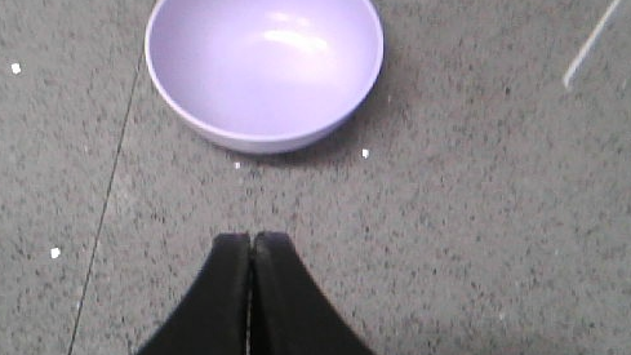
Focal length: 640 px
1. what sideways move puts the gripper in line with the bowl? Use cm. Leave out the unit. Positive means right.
1.0
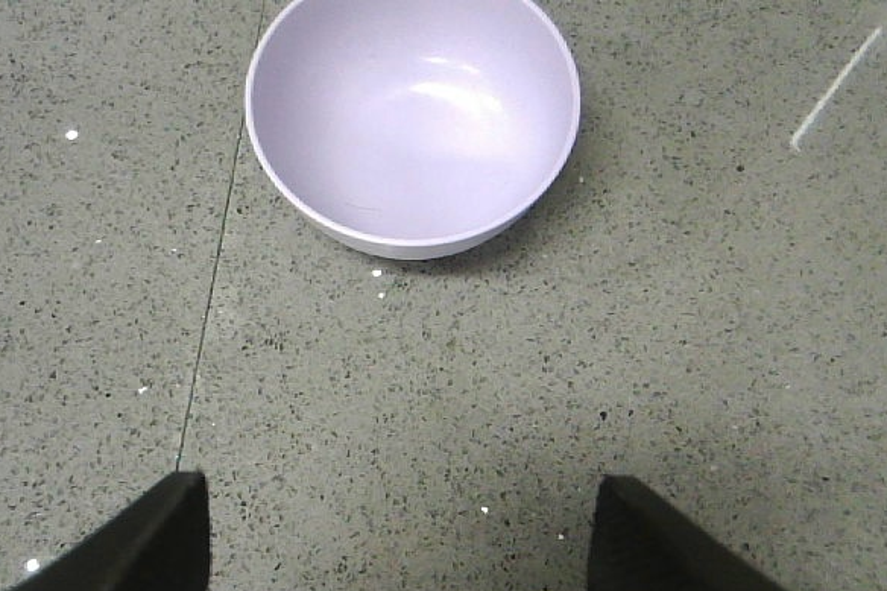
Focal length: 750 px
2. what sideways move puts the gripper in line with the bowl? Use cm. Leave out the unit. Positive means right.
0.6
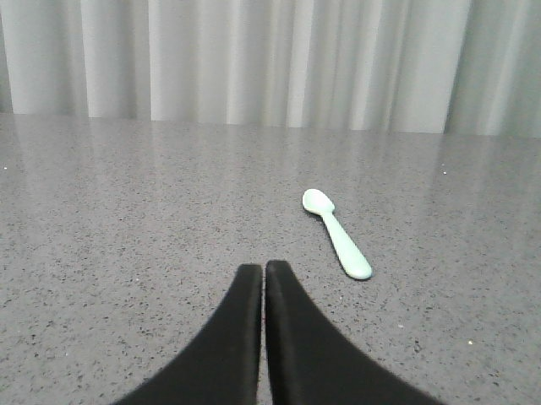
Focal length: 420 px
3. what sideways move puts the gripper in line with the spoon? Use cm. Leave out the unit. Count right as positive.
6.4
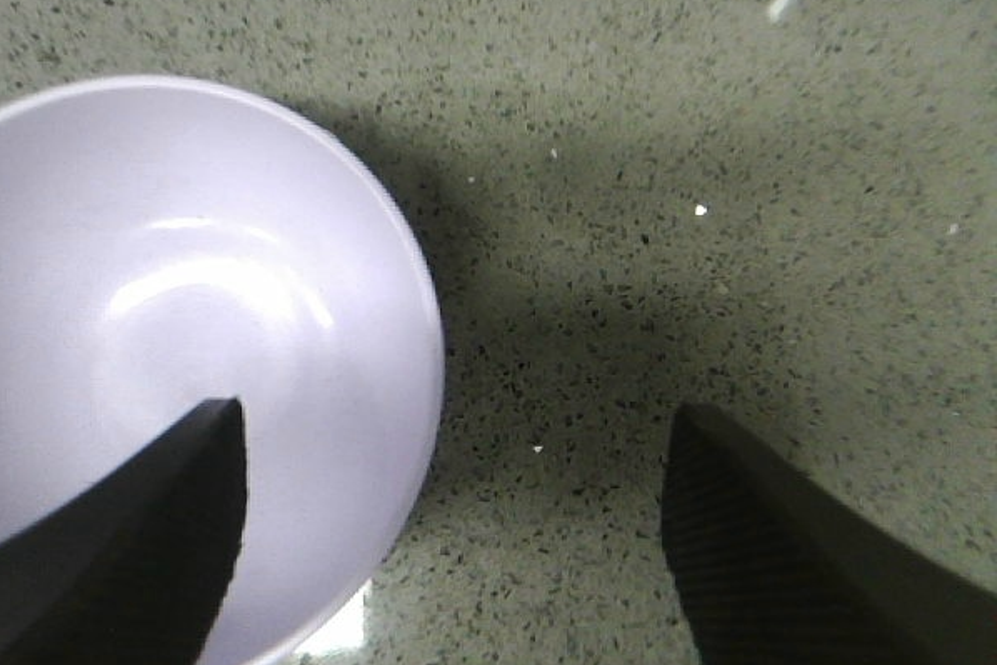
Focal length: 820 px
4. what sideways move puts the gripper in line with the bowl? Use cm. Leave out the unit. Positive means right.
-8.3
